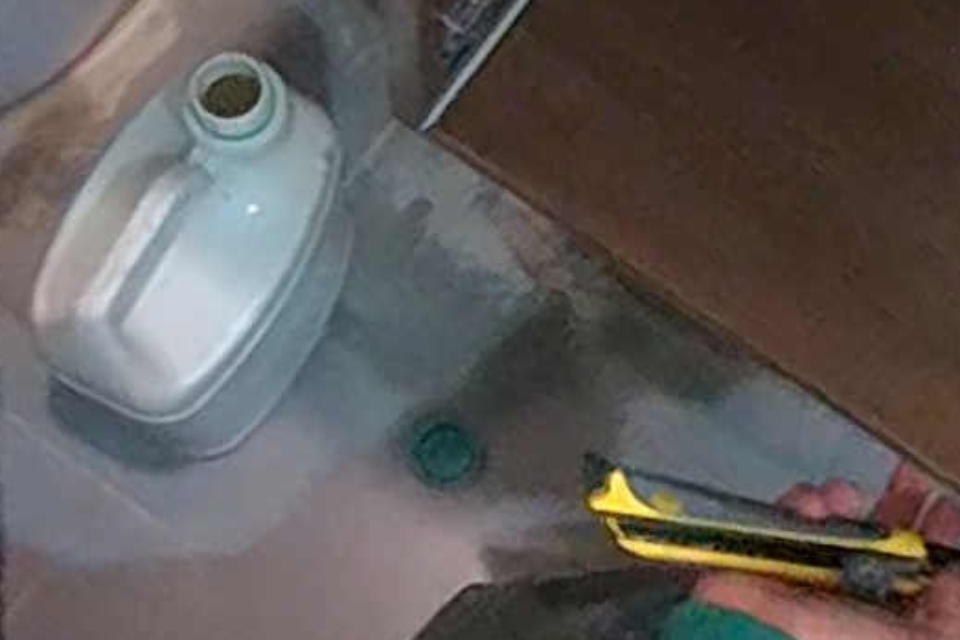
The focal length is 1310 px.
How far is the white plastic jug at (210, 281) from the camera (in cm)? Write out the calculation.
Edge pixels: (302, 93), (99, 418)
Real size ≈ 21.0 cm
Size in pixels = √((302 − 99)² + (418 − 93)²) = 383 px
Depth = focal length × real size / size in pixels = 1310 × 21.0 / 383 = 71.8 cm
